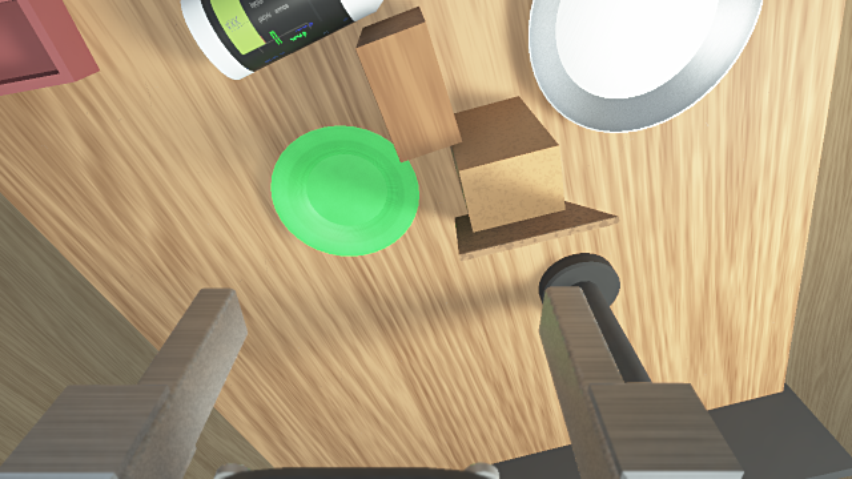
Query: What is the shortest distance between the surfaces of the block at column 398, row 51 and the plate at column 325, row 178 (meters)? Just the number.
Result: 0.014
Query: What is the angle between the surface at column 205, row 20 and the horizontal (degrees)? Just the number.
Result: 21
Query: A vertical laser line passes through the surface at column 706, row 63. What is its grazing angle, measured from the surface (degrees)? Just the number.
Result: 60
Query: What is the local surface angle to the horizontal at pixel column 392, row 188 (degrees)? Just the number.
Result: 26
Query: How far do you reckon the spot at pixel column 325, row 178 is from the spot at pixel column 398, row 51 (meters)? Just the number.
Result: 0.171
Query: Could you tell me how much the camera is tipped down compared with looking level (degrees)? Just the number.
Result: 56
